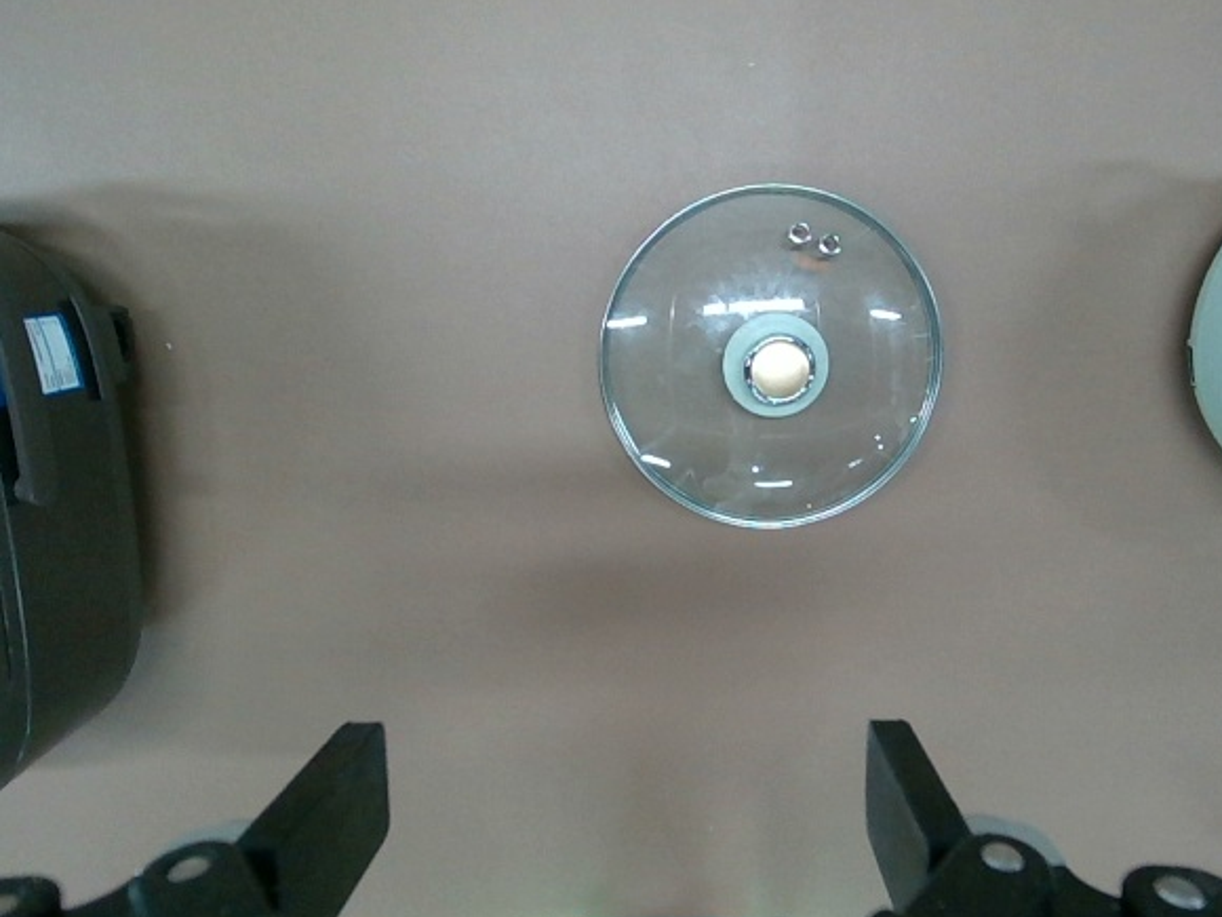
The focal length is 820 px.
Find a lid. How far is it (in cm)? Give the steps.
Pixel: (772, 355)
Edges: (771, 184), (771, 528)
Apparent span = 528 − 184 = 344 px
True span ≈ 24.0 cm
Distance from the camera = focal length × true span ÷ apparent span = 820 × 24.0 ÷ 344 = 57.2 cm
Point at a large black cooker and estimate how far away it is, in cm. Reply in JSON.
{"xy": [64, 528], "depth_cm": 47.6}
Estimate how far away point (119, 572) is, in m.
0.534
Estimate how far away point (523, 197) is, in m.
0.547
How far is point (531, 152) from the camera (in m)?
0.541
